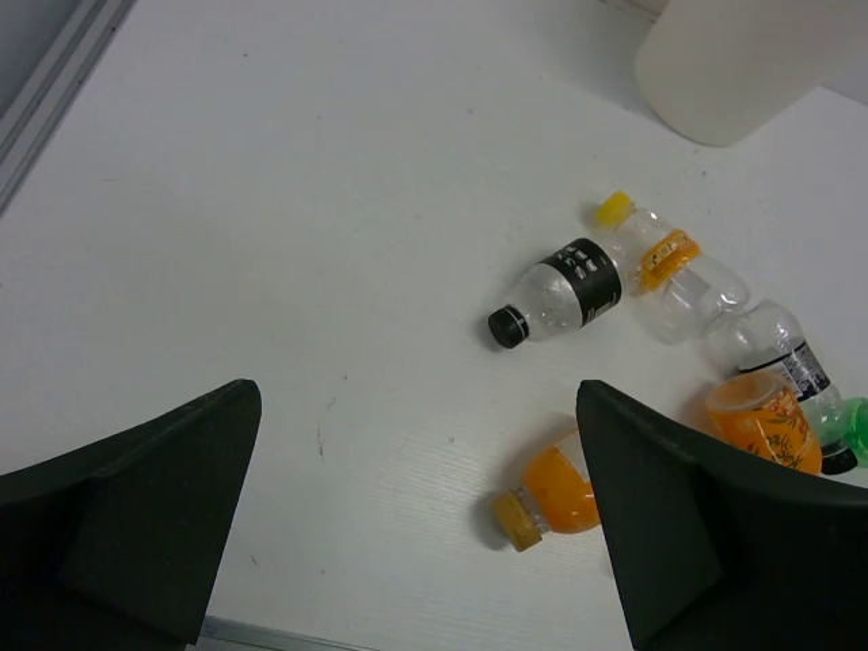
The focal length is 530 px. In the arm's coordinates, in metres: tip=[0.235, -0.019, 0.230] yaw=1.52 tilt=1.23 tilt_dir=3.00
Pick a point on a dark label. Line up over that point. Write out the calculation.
Dark label: pixel (583, 263)
Where the gripper would land: (351, 466)
Error right in the image ≈ 0.167 m
Error up in the image ≈ 0.149 m
Image right, in the arm's axes = (cos(yaw), sin(yaw)) = (cos(1.52), sin(1.52)) = (0.051, 0.999)
Image up, in the arm's axes = (-sin(yaw), cos(yaw)) = (-0.999, 0.051)
Move = error right · image right + error up · image up = 0.167 · (0.051, 0.999) + 0.149 · (-0.999, 0.051) = (-0.140, 0.174) m
Goal = tip + move = (0.235, -0.019) + (-0.140, 0.174) = (0.095, 0.155) m
Length of the move = √((-0.140)² + 0.174²) = 0.223 m
Lined up before moving (within 0.02 m)? 0.223 ≥ 0.02, so no
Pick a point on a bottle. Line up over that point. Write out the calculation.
Bottle: pixel (552, 501)
Where the gripper would land: (351, 466)
Error right in the image ≈ 0.128 m
Error up in the image ≈ -0.025 m
Image right, in the arm's axes = (cos(yaw), sin(yaw)) = (cos(1.52), sin(1.52)) = (0.051, 0.999)
Image up, in the arm's axes = (-sin(yaw), cos(yaw)) = (-0.999, 0.051)
Move = error right · image right + error up · image up = 0.128 · (0.051, 0.999) + (-0.025) · (-0.999, 0.051) = (0.032, 0.127) m
Goal = tip + move = (0.235, -0.019) + (0.032, 0.127) = (0.267, 0.108) m
Length of the move = √(0.032² + 0.127²) = 0.131 m
Lined up before moving (within 0.02 m)? 0.131 ≥ 0.02, so no
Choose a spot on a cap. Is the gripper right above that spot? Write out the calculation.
Cap: pixel (507, 324)
Where the gripper would land: (351, 466)
Error right in the image ≈ 0.111 m
Error up in the image ≈ 0.104 m
Image right, in the arm's axes = (cos(yaw), sin(yaw)) = (cos(1.52), sin(1.52)) = (0.051, 0.999)
Image up, in the arm's axes = (-sin(yaw), cos(yaw)) = (-0.999, 0.051)
Move = error right · image right + error up · image up = 0.111 · (0.051, 0.999) + 0.104 · (-0.999, 0.051) = (-0.098, 0.116) m
Goal = tip + move = (0.235, -0.019) + (-0.098, 0.116) = (0.137, 0.097) m
Length of the move = √((-0.098)² + 0.116²) = 0.152 m
Lined up (within 0.02 m)? 0.152 ≥ 0.02, so no
